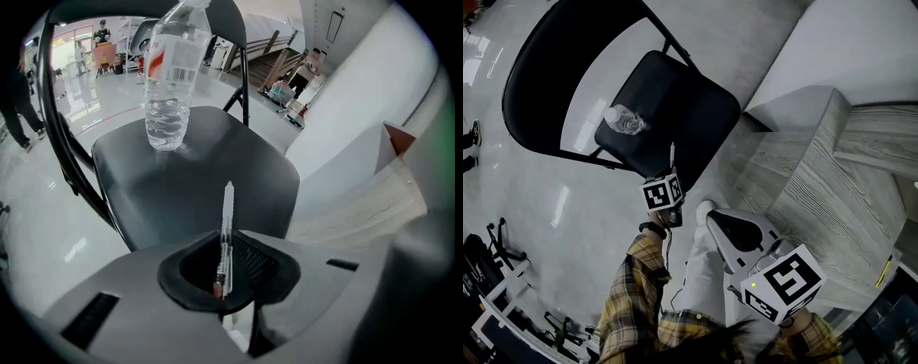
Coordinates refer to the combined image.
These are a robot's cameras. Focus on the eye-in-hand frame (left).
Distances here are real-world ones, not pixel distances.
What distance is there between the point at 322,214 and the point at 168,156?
0.45 metres

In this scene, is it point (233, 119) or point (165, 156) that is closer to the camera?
point (165, 156)

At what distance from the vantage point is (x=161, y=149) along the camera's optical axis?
0.16 meters

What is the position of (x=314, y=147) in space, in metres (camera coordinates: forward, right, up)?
(0.527, 0.527, 0.204)

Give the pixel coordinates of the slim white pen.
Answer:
(226,212)

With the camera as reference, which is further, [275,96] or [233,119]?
[275,96]

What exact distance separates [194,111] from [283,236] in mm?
367

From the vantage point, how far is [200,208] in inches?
5.48

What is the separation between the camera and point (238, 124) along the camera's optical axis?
309 mm

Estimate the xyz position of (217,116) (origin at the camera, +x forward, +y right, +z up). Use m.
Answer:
(0.294, -0.031, 0.194)

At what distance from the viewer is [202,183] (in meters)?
0.16

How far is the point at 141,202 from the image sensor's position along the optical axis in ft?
0.37

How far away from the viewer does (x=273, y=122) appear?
1.21 m

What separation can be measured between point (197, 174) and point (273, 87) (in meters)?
2.61

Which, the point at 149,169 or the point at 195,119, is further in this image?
the point at 195,119

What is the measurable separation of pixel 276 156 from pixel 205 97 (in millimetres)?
1816

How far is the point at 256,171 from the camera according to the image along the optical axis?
0.711ft

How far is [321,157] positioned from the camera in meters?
0.39

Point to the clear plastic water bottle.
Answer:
(167, 77)
